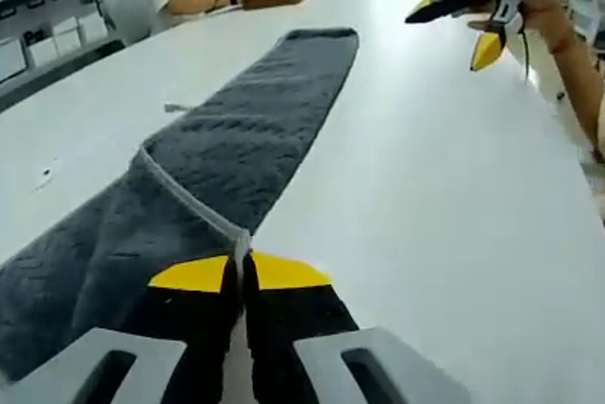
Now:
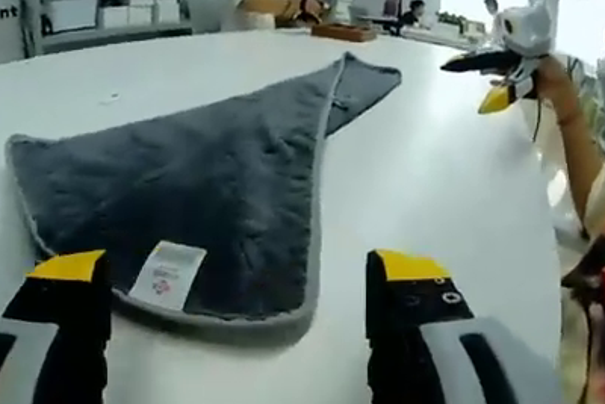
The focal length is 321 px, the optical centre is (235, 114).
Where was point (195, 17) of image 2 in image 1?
[122, 27]
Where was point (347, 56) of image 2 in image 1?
[294, 35]
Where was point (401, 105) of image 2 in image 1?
[369, 72]
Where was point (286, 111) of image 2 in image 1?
[245, 138]
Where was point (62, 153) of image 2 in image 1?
[5, 297]
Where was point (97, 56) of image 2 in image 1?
[27, 112]
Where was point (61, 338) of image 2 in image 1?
on the gripper
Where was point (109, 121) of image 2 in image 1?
[47, 216]
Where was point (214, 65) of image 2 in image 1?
[148, 87]
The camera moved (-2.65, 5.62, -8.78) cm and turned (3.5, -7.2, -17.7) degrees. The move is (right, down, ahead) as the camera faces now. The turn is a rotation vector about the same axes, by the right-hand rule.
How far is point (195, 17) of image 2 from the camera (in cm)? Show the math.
In image 1: (122, 27)
Lens distortion: too large to triangulate
Estimated depth ≈ 182.2 cm
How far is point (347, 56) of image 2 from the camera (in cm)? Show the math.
In image 1: (294, 35)
Lens distortion: too large to triangulate
Estimated depth ≈ 76.0 cm
